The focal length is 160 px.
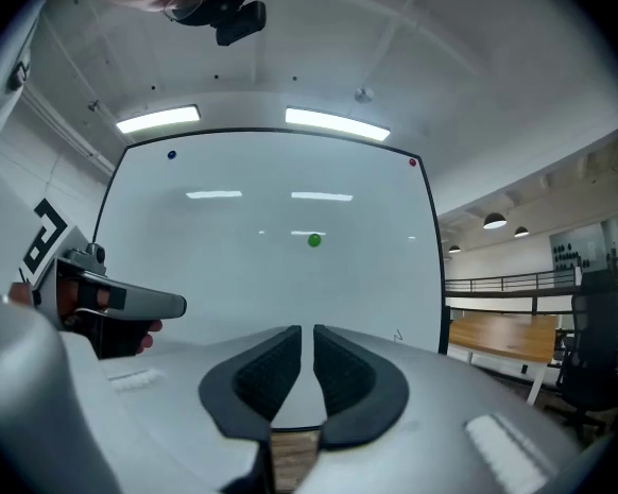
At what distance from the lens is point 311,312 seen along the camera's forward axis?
13.61 inches

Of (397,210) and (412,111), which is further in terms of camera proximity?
(412,111)

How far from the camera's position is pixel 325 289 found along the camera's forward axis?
0.36m

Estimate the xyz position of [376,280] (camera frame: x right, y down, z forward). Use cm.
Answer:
(17.0, 8.6, 38.5)

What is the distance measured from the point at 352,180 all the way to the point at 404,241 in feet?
0.76

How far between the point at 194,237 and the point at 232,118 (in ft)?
7.64

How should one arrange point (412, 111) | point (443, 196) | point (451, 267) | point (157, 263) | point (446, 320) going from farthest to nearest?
point (451, 267)
point (443, 196)
point (412, 111)
point (446, 320)
point (157, 263)

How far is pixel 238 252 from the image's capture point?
13.63 inches

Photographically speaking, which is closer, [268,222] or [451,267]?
[268,222]

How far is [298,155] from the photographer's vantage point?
42.1 cm

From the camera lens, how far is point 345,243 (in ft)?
1.28

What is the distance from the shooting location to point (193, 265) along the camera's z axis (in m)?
0.32

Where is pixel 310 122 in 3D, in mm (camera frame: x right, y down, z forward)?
(21, -1272, 1401)

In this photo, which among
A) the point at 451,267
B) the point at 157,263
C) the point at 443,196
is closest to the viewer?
the point at 157,263

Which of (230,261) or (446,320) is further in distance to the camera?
(446,320)

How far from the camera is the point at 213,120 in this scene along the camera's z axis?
1668 mm

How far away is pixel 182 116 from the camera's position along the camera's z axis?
1.08 meters

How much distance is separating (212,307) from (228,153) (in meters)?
0.41

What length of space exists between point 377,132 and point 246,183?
179.3 centimetres

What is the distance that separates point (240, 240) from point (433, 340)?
0.62m

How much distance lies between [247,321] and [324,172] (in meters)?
0.42

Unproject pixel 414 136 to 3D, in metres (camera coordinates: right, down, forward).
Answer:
(1.651, -1.708, 1.944)

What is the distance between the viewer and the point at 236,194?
0.37 m
